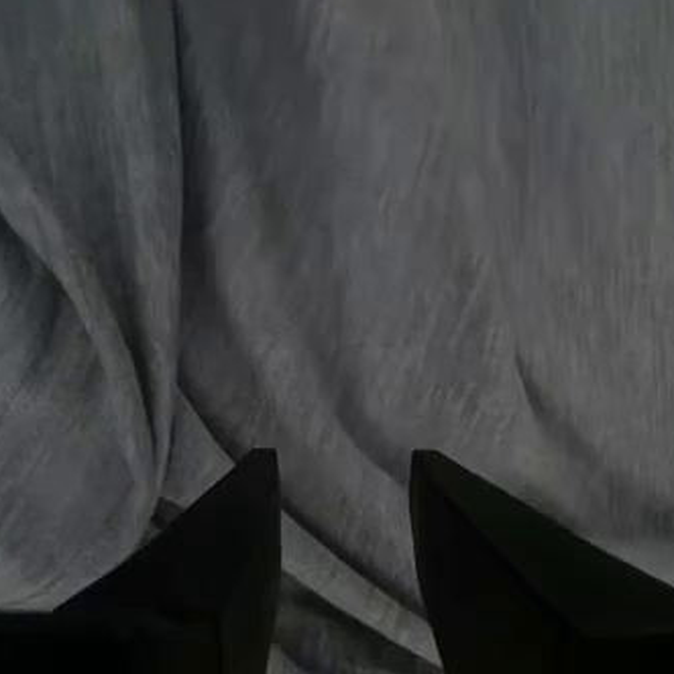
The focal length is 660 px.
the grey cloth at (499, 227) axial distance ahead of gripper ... 56 mm
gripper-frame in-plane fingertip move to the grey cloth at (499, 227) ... right by 39 mm; up by 32 mm
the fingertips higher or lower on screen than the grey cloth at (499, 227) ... lower
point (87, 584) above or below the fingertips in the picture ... below
